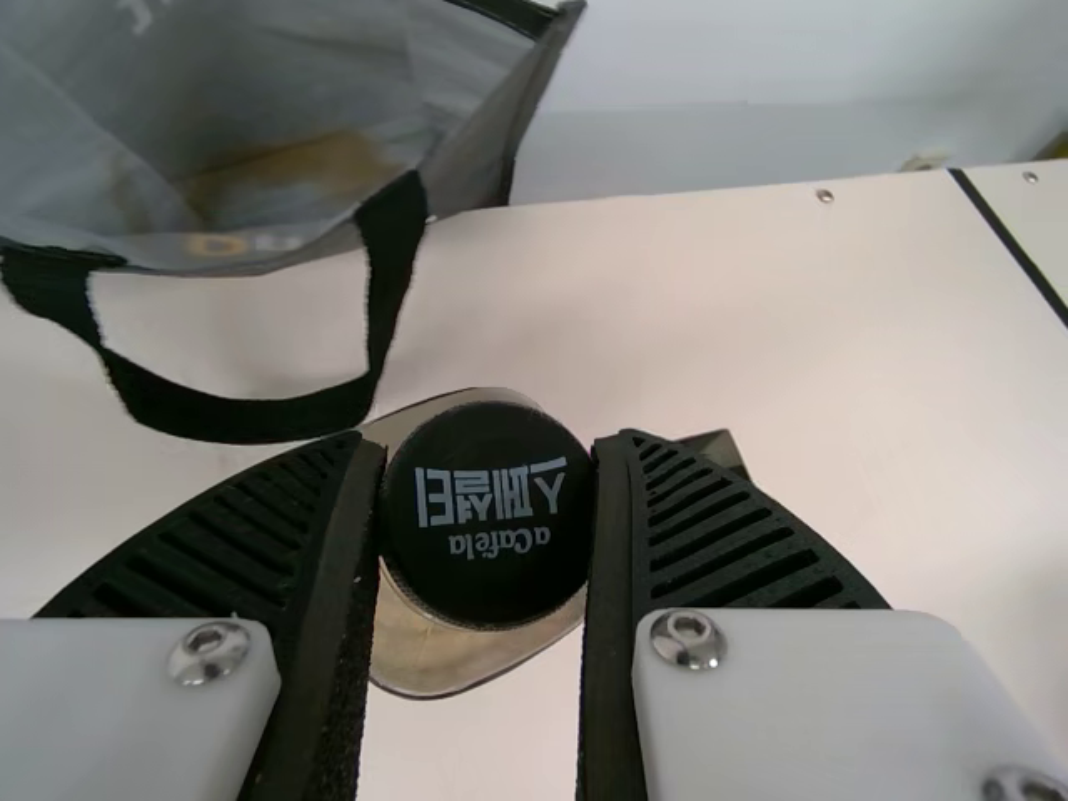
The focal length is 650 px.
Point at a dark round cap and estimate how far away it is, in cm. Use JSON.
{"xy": [488, 491], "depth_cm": 11.2}
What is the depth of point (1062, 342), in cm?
53.1
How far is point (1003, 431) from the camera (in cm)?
47.4
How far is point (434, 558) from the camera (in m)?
0.109
